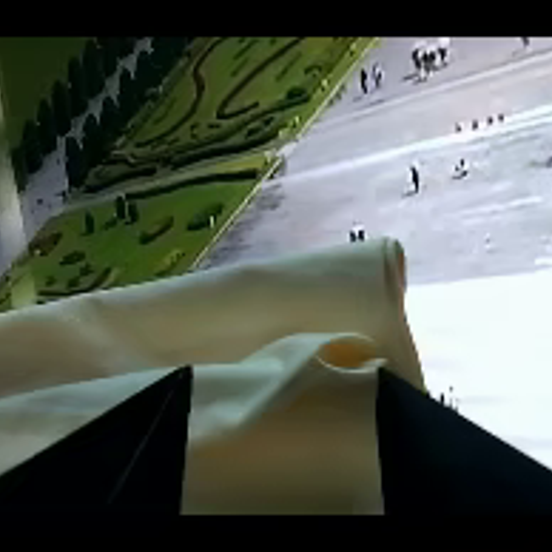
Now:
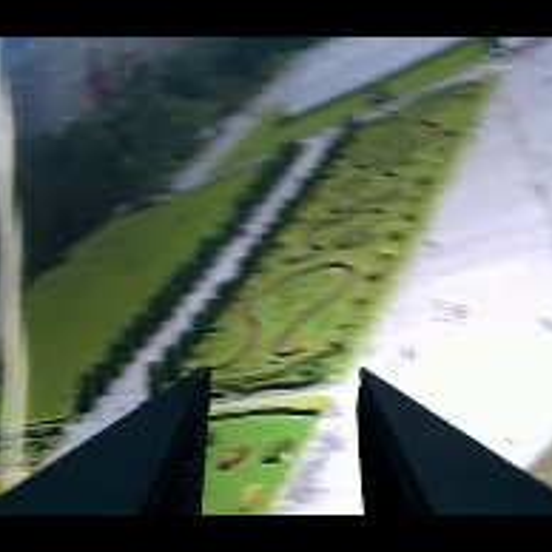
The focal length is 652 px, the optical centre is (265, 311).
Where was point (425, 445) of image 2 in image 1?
on the gripper
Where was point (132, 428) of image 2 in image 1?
on the gripper
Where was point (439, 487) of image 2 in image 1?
on the gripper
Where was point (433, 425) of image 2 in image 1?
on the gripper
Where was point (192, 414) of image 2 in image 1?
on the gripper
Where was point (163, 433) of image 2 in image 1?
on the gripper
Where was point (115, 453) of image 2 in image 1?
on the gripper
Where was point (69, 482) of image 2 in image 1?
on the gripper
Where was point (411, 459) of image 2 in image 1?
on the gripper
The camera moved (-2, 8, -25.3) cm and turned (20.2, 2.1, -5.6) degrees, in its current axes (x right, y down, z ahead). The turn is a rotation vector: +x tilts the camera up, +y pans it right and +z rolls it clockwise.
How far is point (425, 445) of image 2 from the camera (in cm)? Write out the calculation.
Match in image 1: it moves with the camera, so can't triangulate
Depth: about 12.0 cm
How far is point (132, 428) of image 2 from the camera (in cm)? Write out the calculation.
Match in image 1: it moves with the camera, so can't triangulate
Depth: about 12.7 cm
